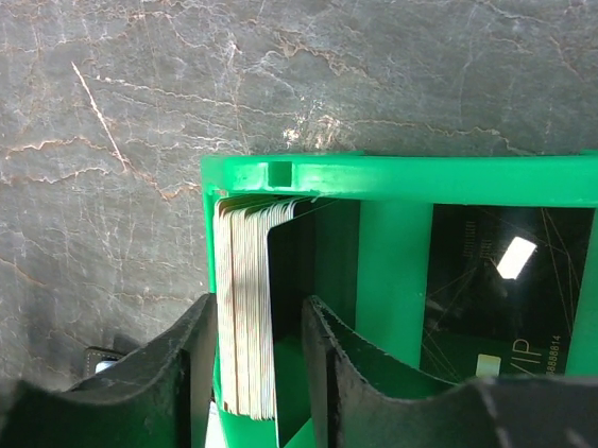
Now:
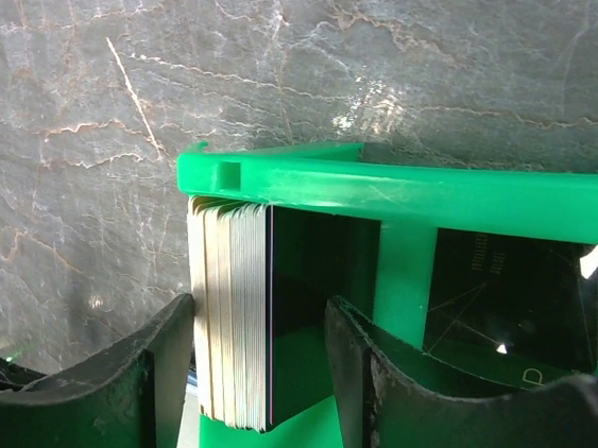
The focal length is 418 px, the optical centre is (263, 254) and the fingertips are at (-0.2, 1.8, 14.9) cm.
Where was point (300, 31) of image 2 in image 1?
[251, 58]
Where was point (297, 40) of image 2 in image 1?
[250, 66]
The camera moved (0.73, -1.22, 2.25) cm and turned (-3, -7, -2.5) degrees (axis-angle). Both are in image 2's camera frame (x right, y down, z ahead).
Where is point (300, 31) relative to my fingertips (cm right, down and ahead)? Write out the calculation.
In image 1: (251, 58)
Lens distortion: small
Without the rotation = (251, 58) rotated by (3, 7, 2.5) degrees = (312, 30)
Parallax in x = 312 - 300 = 12 px
Pixels from centre = 312 - 263 = 49 px
Depth = (focal length * move right - pixels from centre * move ahead) / parallax = (418 * 0.73 - 49 * 2.25) / 12 = (305.14 - 110.25) / 12 = 194.89 / 12 = 16.2 cm
Right of the camera = (x - centre x) * depth / focal length = (300 - 263) * 16.2 / 418 = 1.4 cm
Down from the camera = (y - centre y) * depth / focal length = (31 - 254) * 16.2 / 418 = -8.6 cm
Offset = (right, down, depth) - fingertips = (1.4, -8.6, 16.2) - (-0.2, 1.8, 14.9) = (1.6, -10.4, 1.3) cm
Between the fingers? no
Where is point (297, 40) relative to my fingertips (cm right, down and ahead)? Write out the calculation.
In image 1: (250, 66)
Lens distortion: small
Without the rotation = (250, 66) rotated by (3, 7, 2.5) degrees = (310, 39)
Parallax in x = 310 - 297 = 13 px
Pixels from centre = 310 - 263 = 47 px
Depth = (focal length * move right - pixels from centre * move ahead) / parallax = (418 * 0.73 - 47 * 2.25) / 13 = (305.14 - 105.75) / 13 = 199.39 / 13 = 15.3 cm
Right of the camera = (x - centre x) * depth / focal length = (297 - 263) * 15.3 / 418 = 1.2 cm
Down from the camera = (y - centre y) * depth / focal length = (40 - 254) * 15.3 / 418 = -7.8 cm
Offset = (right, down, depth) - fingertips = (1.2, -7.8, 15.3) - (-0.2, 1.8, 14.9) = (1.4, -9.6, 0.4) cm
Between the fingers? no
